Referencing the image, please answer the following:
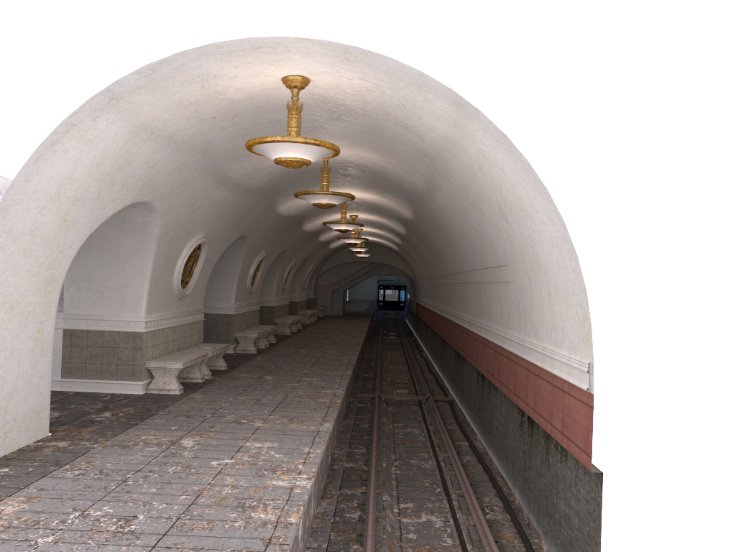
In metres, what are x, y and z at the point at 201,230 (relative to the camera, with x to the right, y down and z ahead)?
(-2.99, -0.82, 11.45)

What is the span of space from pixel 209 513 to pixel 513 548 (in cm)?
370

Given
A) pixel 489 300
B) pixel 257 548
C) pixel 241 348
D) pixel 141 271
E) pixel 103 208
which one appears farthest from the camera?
pixel 241 348

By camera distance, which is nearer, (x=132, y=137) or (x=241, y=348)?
(x=132, y=137)

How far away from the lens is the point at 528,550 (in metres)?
6.89

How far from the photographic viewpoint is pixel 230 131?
8.29m

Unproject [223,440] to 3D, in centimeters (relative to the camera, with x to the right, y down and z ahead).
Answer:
(-166, 188, 731)

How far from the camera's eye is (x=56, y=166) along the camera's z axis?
6132 mm

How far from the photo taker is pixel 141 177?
7868 mm

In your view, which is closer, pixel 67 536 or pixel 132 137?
pixel 67 536

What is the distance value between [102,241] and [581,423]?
24.3ft

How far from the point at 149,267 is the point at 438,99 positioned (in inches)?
229

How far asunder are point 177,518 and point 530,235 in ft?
14.5

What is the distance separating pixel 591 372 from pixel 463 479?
3.95 metres

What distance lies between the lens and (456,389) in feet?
53.1

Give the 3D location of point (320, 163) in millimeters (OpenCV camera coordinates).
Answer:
(-863, -2031, 11509)

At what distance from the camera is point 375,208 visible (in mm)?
17573

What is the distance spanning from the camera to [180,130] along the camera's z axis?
748 centimetres

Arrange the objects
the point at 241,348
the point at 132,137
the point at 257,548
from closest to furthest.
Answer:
the point at 257,548 < the point at 132,137 < the point at 241,348

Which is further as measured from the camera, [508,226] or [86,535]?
[508,226]

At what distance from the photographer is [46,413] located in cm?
718

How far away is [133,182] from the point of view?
7801 millimetres

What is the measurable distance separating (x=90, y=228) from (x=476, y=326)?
7469 mm
